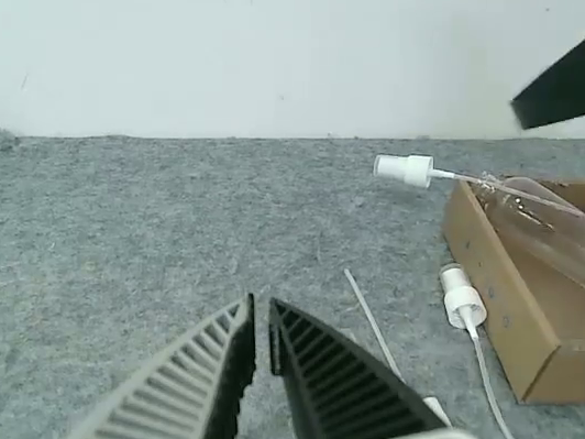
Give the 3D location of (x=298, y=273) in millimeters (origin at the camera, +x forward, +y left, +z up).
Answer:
(352, -4, -38)

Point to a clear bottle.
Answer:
(552, 228)

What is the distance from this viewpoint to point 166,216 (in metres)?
0.40

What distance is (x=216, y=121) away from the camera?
1.619 feet

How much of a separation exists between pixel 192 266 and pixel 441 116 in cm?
30.7

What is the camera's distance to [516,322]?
0.27 meters

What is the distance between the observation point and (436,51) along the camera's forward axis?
1.531 feet

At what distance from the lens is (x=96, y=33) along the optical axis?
434 mm

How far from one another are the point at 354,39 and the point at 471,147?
0.17 metres

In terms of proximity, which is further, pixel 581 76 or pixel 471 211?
pixel 471 211

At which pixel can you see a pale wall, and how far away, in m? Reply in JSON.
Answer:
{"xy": [233, 37], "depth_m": 0.445}

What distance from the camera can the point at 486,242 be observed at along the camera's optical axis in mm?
315

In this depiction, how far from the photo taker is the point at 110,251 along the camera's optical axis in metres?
0.36

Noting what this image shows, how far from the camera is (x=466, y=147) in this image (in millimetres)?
511

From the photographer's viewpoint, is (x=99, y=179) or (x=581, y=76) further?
(x=99, y=179)

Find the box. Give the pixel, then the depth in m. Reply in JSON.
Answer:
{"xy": [497, 311], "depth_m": 0.295}

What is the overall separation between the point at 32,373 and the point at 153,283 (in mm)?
88

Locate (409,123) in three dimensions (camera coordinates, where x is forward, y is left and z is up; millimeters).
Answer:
(511, -121, 99)

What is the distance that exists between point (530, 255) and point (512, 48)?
215 mm

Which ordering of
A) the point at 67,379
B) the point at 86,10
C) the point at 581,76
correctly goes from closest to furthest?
the point at 581,76
the point at 67,379
the point at 86,10
